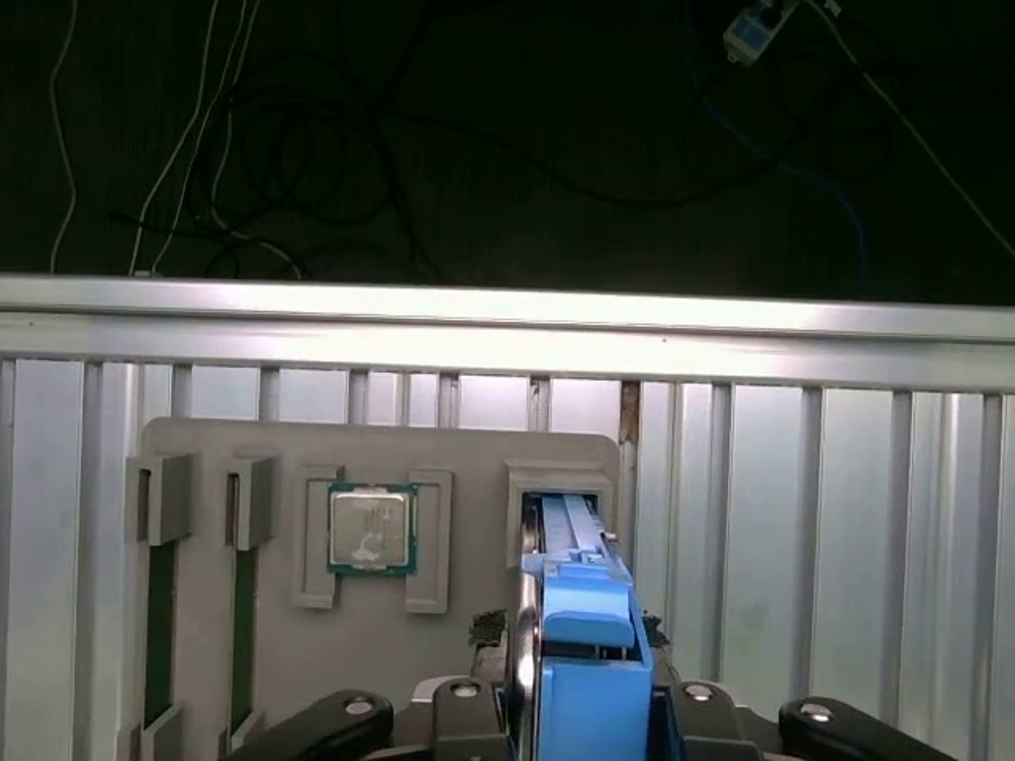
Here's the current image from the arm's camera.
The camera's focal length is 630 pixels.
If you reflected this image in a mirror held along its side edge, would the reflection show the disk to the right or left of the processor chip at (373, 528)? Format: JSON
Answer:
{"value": "left"}
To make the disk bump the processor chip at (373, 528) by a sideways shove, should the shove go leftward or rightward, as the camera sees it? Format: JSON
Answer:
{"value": "leftward"}
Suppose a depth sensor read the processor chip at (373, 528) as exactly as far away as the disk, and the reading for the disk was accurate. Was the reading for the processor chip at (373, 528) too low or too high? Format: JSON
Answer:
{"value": "too low"}
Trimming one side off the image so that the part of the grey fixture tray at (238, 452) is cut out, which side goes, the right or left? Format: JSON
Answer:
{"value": "left"}
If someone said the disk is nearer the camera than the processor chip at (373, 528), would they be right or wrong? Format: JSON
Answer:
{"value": "right"}
